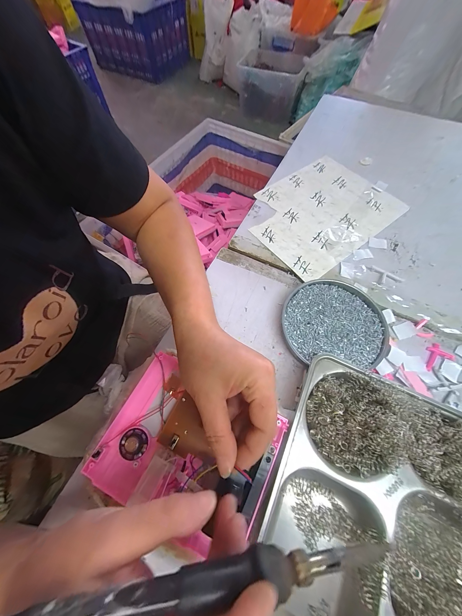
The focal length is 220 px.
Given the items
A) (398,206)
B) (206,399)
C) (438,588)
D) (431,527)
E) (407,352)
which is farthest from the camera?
(398,206)

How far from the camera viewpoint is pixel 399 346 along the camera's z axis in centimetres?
29.8

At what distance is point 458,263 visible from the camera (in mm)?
349

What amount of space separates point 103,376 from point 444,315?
0.460 m

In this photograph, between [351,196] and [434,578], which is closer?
[434,578]

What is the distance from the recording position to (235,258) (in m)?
0.365

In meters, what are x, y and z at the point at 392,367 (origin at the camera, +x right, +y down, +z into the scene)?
(0.211, 0.078, 0.285)

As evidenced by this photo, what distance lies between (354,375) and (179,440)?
0.203m

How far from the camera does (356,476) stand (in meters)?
0.211

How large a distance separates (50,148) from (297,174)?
41.6cm

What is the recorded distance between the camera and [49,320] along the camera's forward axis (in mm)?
201

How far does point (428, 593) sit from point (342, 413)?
156 millimetres

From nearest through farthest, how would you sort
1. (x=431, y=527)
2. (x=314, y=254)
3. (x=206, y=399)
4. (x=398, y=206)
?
(x=206, y=399), (x=431, y=527), (x=314, y=254), (x=398, y=206)

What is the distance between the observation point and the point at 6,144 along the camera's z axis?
0.147 metres

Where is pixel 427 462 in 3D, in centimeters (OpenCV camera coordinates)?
(18.8, 14.8, 20.9)

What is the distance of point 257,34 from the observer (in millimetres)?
1571

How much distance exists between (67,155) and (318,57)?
1.853m

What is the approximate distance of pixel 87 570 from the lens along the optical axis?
0.107 m

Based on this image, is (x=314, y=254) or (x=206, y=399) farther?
(x=314, y=254)

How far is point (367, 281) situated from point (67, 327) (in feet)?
1.326

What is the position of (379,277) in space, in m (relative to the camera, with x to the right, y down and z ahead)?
(0.231, -0.048, 0.338)

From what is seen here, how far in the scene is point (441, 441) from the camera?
0.217 m

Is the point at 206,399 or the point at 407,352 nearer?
the point at 206,399
